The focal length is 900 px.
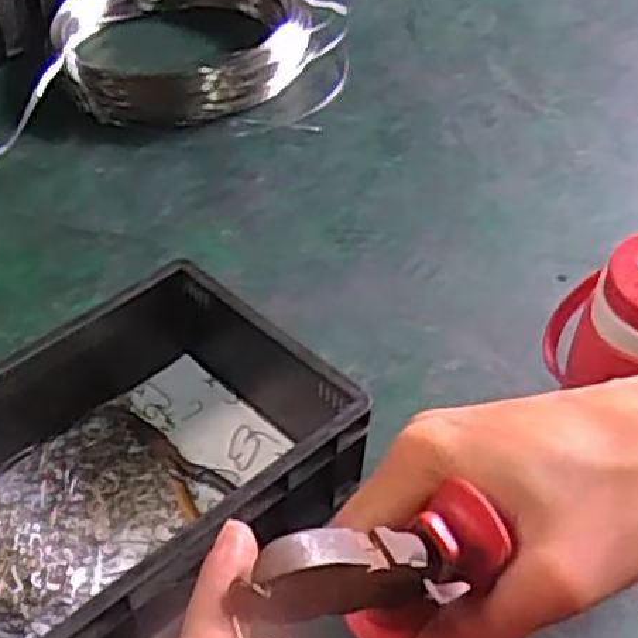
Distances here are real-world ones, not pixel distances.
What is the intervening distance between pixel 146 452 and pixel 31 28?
86.7cm

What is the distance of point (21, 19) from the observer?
134.5cm

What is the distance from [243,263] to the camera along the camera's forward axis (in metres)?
1.015

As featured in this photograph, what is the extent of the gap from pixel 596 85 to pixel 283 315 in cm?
62.5

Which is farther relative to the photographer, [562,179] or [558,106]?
[558,106]

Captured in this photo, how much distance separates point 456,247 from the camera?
3.420 ft

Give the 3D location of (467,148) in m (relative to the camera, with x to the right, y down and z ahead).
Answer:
(0.187, -0.217, 1.176)

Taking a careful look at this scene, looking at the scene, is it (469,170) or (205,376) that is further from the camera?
(469,170)

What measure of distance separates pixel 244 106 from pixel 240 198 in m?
0.187

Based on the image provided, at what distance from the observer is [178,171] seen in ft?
3.780

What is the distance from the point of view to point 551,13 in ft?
4.762

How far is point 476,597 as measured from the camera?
24.5 centimetres

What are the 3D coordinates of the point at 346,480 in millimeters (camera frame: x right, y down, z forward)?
(22, 139, 786)

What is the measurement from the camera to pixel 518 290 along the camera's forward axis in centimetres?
97.4

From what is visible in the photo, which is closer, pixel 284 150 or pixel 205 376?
pixel 205 376

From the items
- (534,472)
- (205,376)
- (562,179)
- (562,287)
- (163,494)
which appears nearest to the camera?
(534,472)

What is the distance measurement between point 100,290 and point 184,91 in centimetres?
36.4

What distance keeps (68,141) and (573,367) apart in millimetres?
739

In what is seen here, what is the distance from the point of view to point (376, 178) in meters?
1.131

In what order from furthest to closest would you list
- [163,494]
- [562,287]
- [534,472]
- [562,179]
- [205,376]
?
[562,179]
[562,287]
[205,376]
[163,494]
[534,472]

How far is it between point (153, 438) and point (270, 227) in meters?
0.350

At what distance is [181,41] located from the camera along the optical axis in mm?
1408

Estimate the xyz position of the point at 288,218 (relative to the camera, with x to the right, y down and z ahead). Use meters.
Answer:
(-0.038, -0.121, 1.082)
